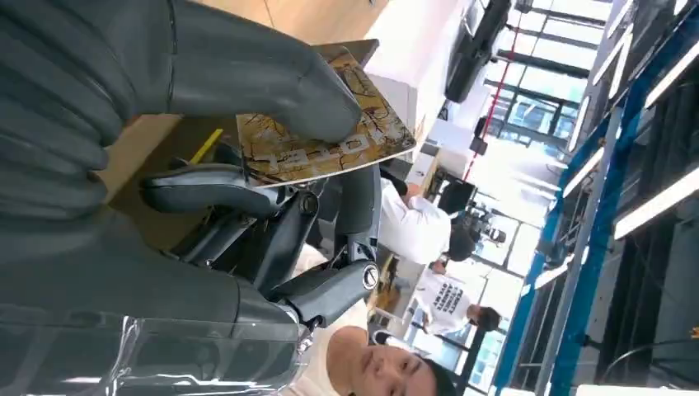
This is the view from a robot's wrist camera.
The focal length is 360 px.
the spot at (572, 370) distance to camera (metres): 3.523
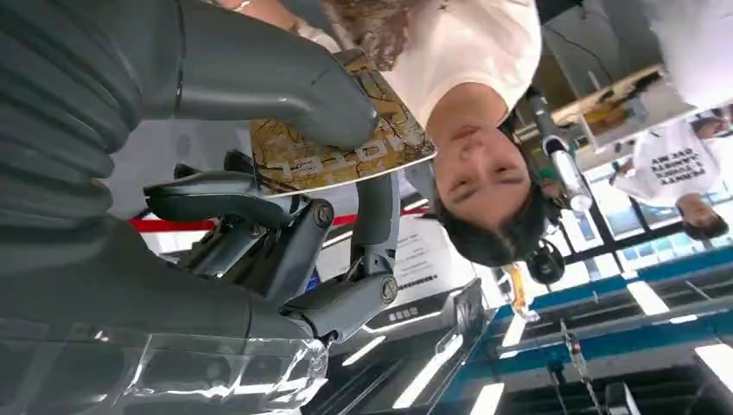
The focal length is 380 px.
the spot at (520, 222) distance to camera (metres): 0.568
